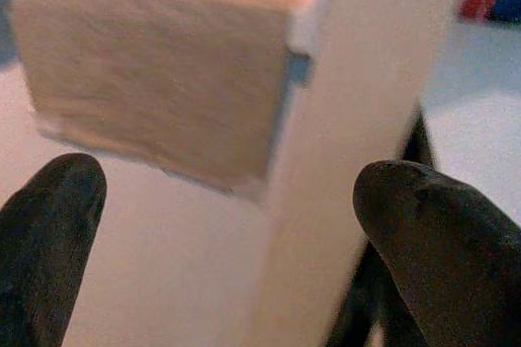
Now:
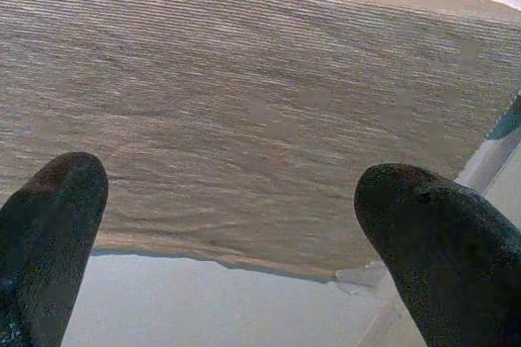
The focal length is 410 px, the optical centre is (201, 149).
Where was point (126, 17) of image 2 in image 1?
[96, 6]
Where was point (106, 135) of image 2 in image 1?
[92, 70]
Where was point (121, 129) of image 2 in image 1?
[98, 67]
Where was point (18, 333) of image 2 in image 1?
on the gripper
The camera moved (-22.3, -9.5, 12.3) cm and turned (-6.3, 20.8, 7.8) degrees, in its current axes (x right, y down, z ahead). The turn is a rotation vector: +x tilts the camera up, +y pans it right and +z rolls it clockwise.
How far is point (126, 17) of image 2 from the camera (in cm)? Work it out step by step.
In image 1: (96, 6)
Lens distortion: small
With the camera's turn undone = (96, 6) rotated by (6.3, -20.8, -7.8) degrees = (-128, -51)
Disparity in x = -128 − 126 = -254 px
Pixels from centre = -128 − 201 = -329 px
Depth = (focal length × move right − pixels from centre × move ahead) ÷ disparity = (410 × (-22.3) − (-329) × 12.3) ÷ (-254) = (-9143 − (-4046.7)) ÷ (-254) = -5096.3 ÷ (-254) = 20.1 cm
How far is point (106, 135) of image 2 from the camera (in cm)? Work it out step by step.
In image 1: (92, 70)
Lens distortion: small
With the camera's turn undone = (92, 70) rotated by (6.3, -20.8, -7.8) degrees = (-116, 32)
Disparity in x = -116 − 106 = -222 px
Pixels from centre = -116 − 201 = -317 px
Depth = (focal length × move right − pixels from centre × move ahead) ÷ disparity = (410 × (-22.3) − (-317) × 12.3) ÷ (-222) = (-9143 − (-3899.1)) ÷ (-222) = -5243.9 ÷ (-222) = 23.6 cm
